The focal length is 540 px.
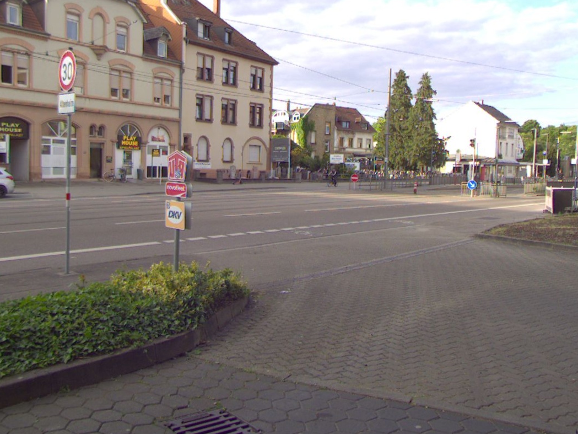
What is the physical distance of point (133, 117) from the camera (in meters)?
40.1

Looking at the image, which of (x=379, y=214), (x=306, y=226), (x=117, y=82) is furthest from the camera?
(x=117, y=82)

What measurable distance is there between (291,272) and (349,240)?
13.8 feet

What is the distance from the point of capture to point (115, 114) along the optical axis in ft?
127

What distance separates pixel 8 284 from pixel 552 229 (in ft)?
39.2

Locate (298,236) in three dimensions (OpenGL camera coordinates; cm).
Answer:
(21, -46, -1363)

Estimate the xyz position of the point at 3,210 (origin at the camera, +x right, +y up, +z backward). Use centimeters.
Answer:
(-890, 17, -1625)

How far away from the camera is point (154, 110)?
41615mm

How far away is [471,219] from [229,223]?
8.38 metres

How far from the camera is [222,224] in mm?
15416

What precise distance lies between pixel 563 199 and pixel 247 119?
3207 centimetres

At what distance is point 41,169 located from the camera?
1370 inches

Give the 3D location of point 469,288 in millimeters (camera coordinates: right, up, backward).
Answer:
(2507, -955, -7869)

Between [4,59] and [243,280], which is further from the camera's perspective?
[4,59]

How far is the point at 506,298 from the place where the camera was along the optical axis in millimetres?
7215

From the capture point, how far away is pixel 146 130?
41.3m

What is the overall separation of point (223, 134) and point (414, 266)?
40351 millimetres

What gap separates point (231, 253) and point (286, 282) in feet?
8.67

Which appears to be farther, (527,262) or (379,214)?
(379,214)

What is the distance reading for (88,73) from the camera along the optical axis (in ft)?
121

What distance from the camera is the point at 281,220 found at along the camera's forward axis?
17.0m

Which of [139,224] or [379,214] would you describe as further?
[379,214]

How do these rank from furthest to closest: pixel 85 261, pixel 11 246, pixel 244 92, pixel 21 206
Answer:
pixel 244 92 → pixel 21 206 → pixel 11 246 → pixel 85 261
